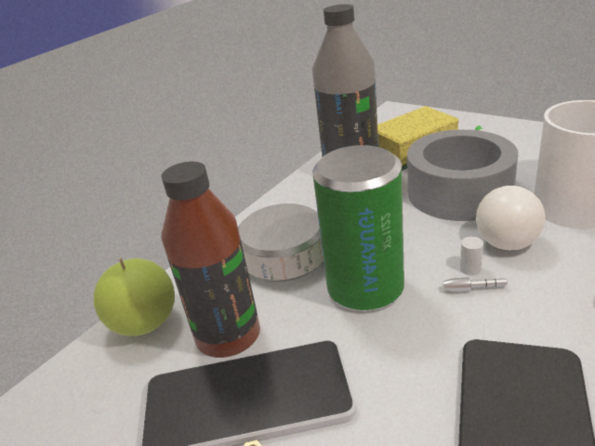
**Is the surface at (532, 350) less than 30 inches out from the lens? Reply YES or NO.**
YES

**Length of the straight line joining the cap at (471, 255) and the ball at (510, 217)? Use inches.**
1.8 inches

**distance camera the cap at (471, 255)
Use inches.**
18.0 inches

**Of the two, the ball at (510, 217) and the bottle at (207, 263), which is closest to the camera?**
The bottle

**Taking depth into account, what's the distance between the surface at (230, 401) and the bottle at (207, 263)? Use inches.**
3.8 inches

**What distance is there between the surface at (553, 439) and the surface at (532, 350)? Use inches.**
2.8 inches

